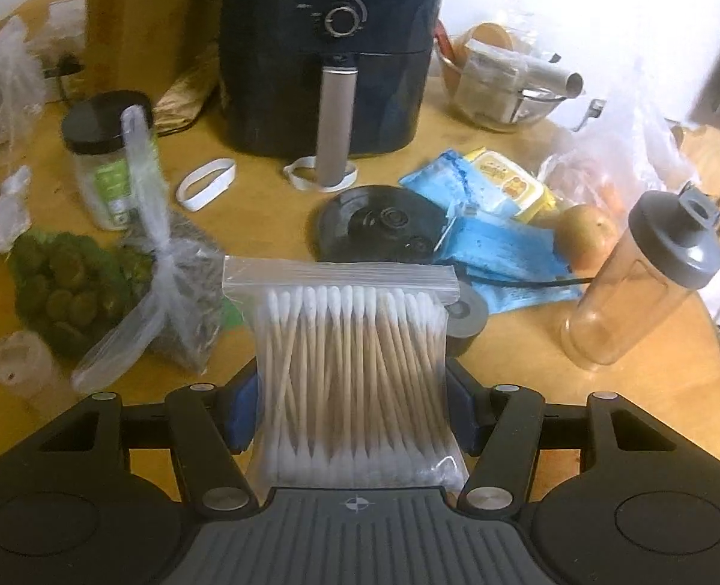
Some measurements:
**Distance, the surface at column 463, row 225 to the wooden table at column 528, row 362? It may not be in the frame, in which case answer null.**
Looks like 138mm.

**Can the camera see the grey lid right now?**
Yes.

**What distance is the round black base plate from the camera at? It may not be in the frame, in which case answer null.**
It's roughly 402mm from the lens.

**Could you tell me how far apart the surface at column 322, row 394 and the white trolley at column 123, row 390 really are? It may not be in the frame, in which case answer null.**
null

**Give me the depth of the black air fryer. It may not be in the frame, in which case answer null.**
Approximately 362mm.

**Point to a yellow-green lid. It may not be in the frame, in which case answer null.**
null

